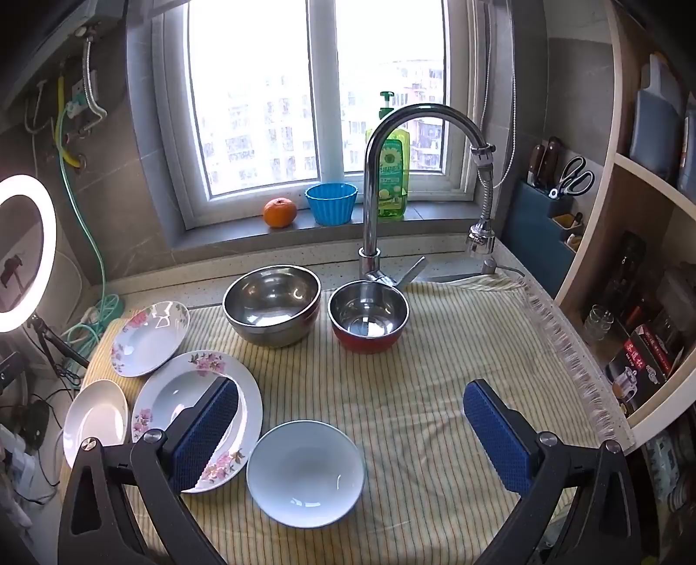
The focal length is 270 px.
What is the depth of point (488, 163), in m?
0.309
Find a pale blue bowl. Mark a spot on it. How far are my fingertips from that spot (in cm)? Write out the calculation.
Where the fingertips would meet: pixel (352, 375), depth ≈ 12.9 cm
Pale blue bowl: pixel (332, 201), depth ≈ 50.7 cm
Ahead = object depth - fingertip depth = 50.7 - 12.9 = 37.8 cm
Right of the fingertips ≈ -3.7 cm
Down from the fingertips ≈ -23.6 cm
Distance = √(ahead² + right² + down²) = √(37.8² + (-3.7)² + (-23.6)²) = 44.7 cm
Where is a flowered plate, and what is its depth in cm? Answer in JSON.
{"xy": [177, 385], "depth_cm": 31.4}
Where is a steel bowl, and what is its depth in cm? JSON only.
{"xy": [272, 304], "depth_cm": 41.0}
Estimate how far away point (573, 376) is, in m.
0.310
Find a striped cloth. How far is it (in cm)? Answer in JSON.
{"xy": [433, 501], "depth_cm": 22.4}
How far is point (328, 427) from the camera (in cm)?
24.2
